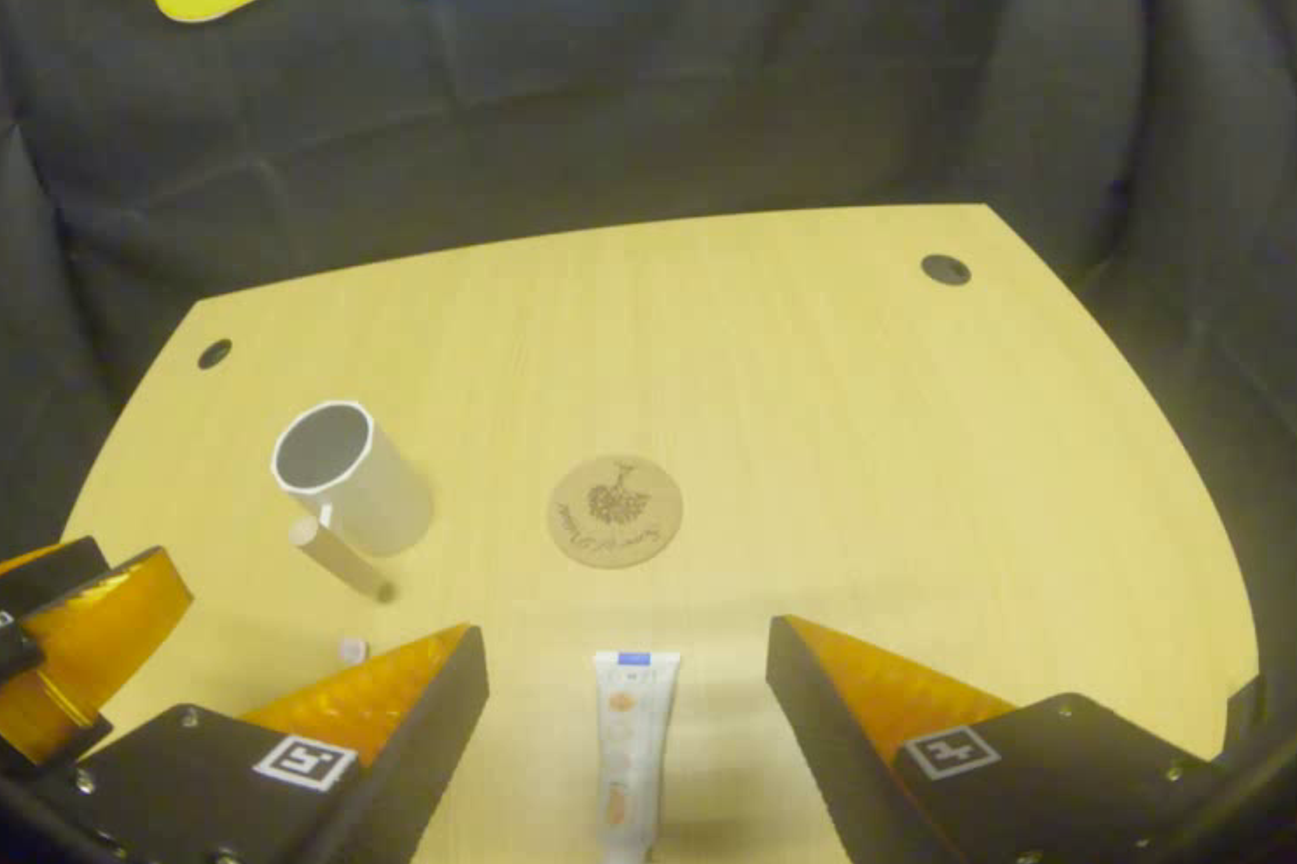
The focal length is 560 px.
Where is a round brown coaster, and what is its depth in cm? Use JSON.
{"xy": [612, 508], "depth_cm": 39.1}
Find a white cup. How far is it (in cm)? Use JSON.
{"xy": [348, 478], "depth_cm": 31.6}
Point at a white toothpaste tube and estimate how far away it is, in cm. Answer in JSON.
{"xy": [635, 674], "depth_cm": 29.1}
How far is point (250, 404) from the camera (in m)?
0.547
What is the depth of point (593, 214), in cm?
68.4
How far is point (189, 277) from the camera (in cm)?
72.5
